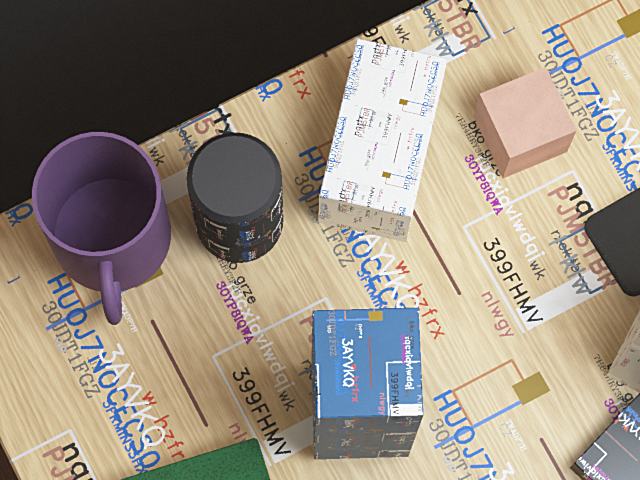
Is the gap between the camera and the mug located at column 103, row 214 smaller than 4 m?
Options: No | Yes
Yes
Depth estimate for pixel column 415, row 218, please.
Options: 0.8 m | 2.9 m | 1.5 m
1.5 m
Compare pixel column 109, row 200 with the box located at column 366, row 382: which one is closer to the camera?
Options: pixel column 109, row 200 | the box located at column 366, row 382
the box located at column 366, row 382
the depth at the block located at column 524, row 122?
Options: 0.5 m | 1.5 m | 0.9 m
1.5 m
